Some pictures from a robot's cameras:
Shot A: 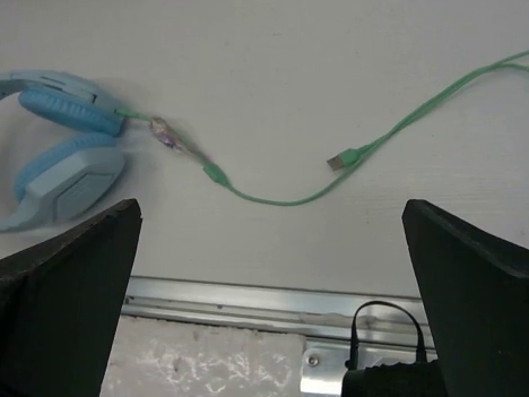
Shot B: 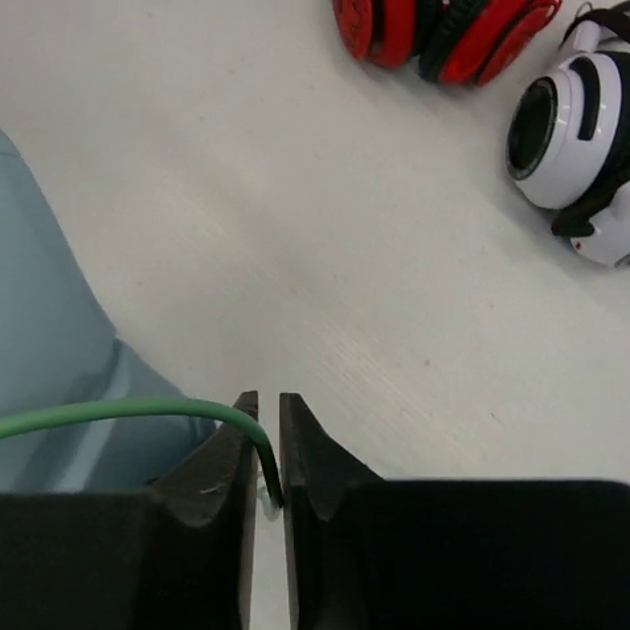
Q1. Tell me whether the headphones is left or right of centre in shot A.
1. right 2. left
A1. 2.

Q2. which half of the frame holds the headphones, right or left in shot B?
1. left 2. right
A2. 2.

